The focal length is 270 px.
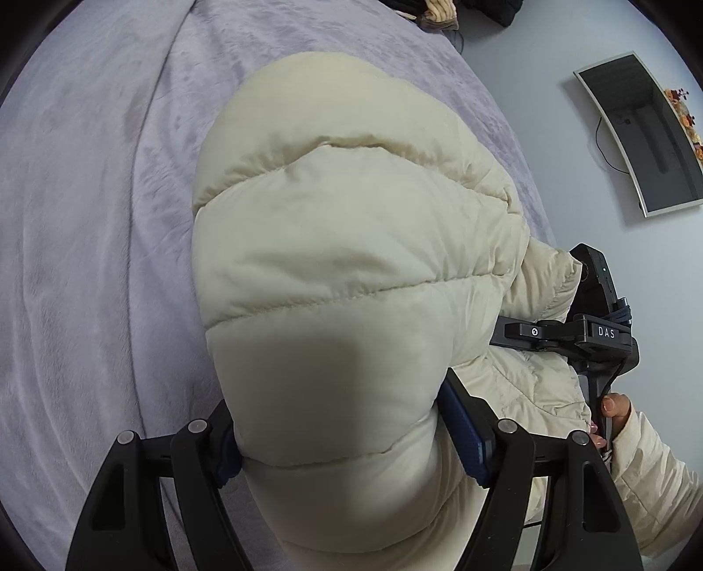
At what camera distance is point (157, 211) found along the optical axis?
152 millimetres

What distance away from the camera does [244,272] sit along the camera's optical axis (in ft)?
0.199

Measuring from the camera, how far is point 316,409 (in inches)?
2.52

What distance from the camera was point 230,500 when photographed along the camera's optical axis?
0.145 metres

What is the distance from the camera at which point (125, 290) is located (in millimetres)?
134

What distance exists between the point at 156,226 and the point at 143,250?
0.019 metres

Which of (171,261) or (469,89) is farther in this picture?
(469,89)

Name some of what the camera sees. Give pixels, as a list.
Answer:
- lilac bedspread (101, 246)
- wall-mounted television (646, 136)

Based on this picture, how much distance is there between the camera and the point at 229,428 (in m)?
0.071

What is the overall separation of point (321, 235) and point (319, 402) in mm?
40

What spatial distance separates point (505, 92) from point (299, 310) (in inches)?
67.16

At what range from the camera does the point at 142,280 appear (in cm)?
14.2

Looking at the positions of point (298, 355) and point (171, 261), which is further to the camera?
point (171, 261)

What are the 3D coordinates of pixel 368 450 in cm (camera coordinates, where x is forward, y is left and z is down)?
(6.9, -0.4, 4.4)

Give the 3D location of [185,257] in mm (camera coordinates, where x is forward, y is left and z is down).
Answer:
(161, 116, -29)

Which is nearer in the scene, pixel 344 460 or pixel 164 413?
pixel 344 460

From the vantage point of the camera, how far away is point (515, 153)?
485 mm

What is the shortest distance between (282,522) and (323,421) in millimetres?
51
